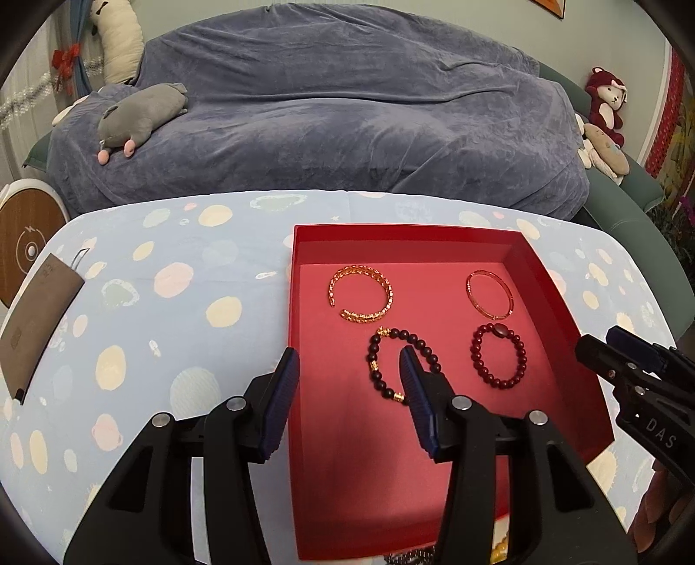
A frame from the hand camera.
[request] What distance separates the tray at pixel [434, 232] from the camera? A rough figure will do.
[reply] 24 cm
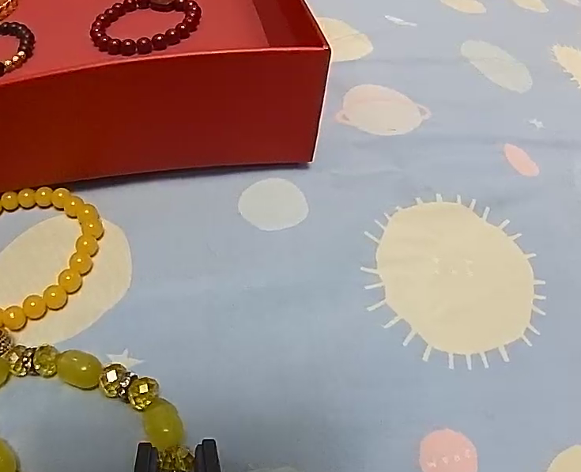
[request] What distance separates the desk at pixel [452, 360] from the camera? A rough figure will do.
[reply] 14 cm
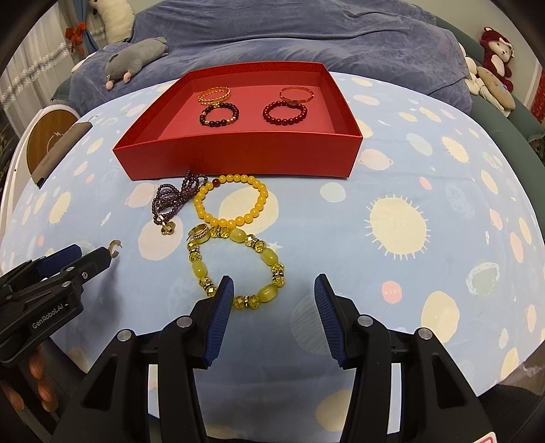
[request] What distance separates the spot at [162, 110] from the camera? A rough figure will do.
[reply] 24 cm
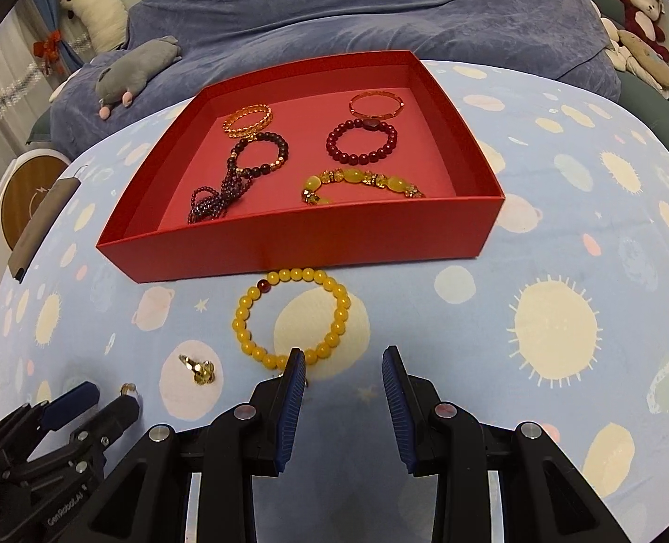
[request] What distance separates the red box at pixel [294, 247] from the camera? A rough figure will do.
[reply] 15 cm
